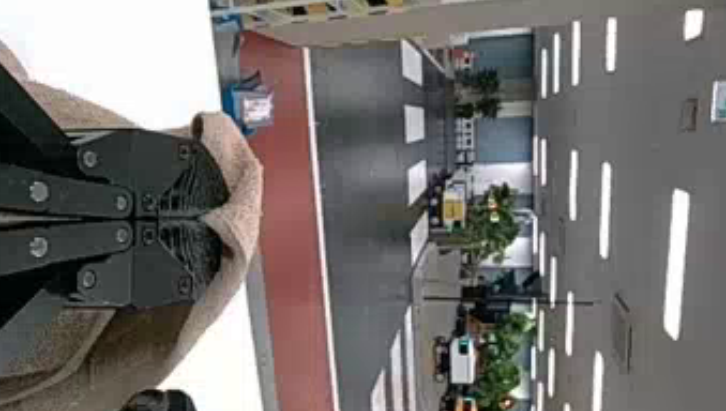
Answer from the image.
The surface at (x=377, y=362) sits 492.0 centimetres from the camera.
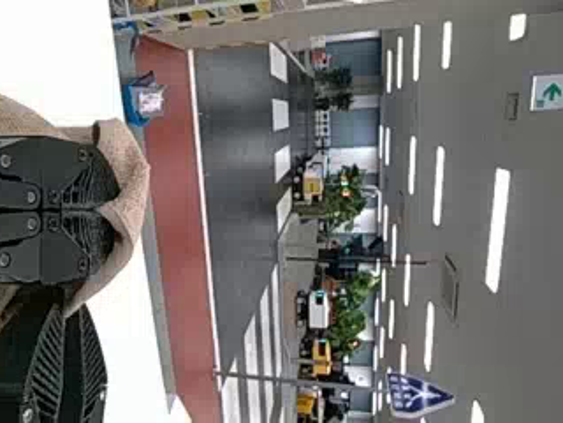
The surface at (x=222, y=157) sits 381.3 centimetres from the camera.
